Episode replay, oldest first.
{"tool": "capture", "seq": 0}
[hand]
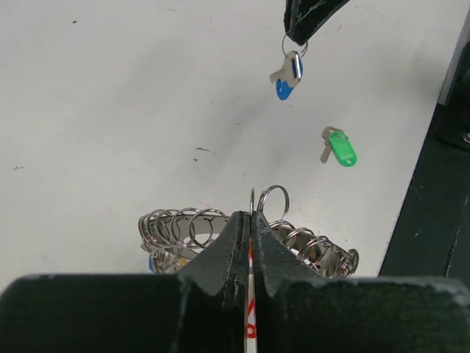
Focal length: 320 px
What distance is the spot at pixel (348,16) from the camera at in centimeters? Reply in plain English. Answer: Approximately 49.8 cm.
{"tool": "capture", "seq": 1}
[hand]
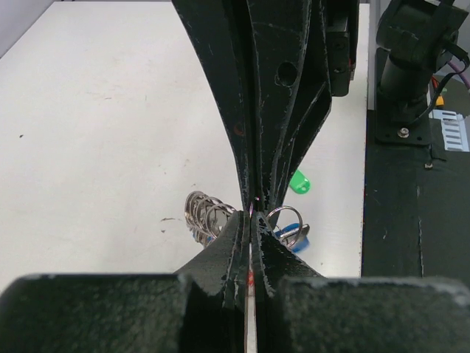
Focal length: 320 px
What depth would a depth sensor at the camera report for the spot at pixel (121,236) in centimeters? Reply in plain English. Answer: The depth is 39.8 cm.
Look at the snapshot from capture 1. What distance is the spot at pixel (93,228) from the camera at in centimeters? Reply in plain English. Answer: 41.1 cm, roughly.
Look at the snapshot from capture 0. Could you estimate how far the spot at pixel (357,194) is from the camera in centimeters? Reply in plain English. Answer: It's 35.5 cm away.
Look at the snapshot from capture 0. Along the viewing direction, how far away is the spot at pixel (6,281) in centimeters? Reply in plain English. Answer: It's roughly 32.3 cm from the lens.
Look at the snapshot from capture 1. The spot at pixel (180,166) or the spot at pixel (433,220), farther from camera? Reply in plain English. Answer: I think the spot at pixel (180,166).
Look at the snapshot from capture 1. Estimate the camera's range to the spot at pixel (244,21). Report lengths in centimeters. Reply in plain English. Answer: 11.6 cm or so.
